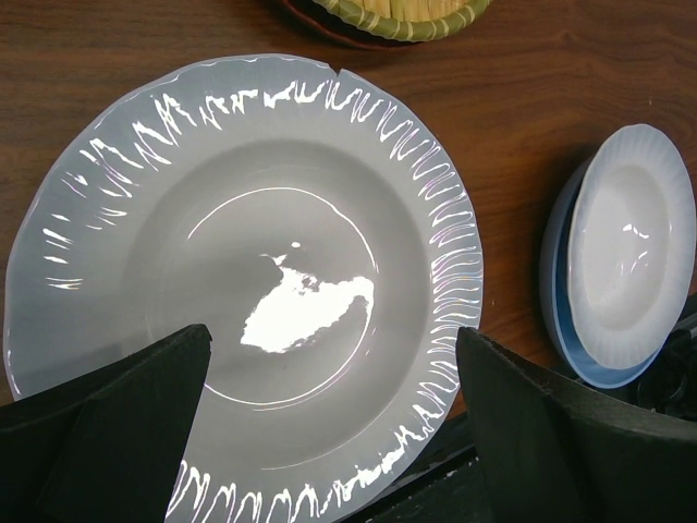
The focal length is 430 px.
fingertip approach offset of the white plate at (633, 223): 177 mm
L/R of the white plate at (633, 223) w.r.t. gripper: Right
